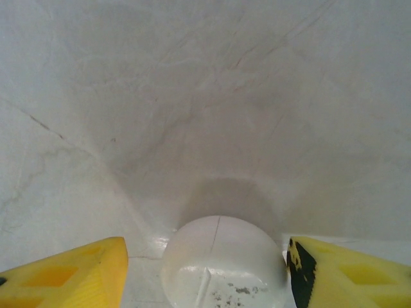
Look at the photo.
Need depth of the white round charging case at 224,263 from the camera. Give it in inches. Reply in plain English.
The camera sees the white round charging case at 224,263 at a depth of 3.3 in.

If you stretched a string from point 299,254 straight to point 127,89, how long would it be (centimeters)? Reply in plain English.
distance from point 299,254 to point 127,89 is roughly 8.4 cm

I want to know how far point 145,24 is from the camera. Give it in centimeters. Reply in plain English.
Point 145,24 has a depth from the camera of 8.7 cm.

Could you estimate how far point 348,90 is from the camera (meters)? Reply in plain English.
The camera is separated from point 348,90 by 0.081 m.

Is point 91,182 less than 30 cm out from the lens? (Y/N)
Y.

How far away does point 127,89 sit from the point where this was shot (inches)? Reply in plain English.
Point 127,89 appears at a camera distance of 3.8 in.

